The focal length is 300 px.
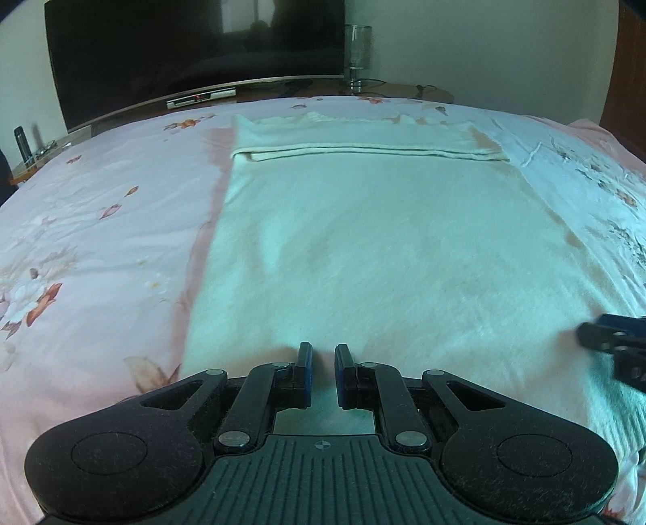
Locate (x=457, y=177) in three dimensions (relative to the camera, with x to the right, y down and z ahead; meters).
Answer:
(0.150, -0.115, 0.305)

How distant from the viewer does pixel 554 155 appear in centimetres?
44.1

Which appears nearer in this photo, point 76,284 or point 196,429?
point 196,429

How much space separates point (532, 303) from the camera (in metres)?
0.177

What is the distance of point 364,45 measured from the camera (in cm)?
91.6

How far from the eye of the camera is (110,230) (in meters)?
0.235

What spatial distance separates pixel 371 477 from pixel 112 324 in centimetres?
18.8

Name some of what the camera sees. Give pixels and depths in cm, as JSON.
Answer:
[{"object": "pale garment", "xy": [376, 242], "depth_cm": 21.8}, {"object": "dark TV screen", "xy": [194, 53], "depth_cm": 76.5}, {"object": "bedsheet", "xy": [101, 226], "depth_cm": 24.0}]

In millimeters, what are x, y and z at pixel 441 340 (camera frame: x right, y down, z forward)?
(65, 35, 158)

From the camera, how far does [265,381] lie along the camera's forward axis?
0.089 meters

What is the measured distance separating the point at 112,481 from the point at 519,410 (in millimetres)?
96

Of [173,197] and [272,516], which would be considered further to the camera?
[173,197]

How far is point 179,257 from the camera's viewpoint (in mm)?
209

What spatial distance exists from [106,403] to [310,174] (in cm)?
26.5

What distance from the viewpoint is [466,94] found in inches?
44.73

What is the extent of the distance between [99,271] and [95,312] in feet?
0.151

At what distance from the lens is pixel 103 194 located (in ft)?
0.948
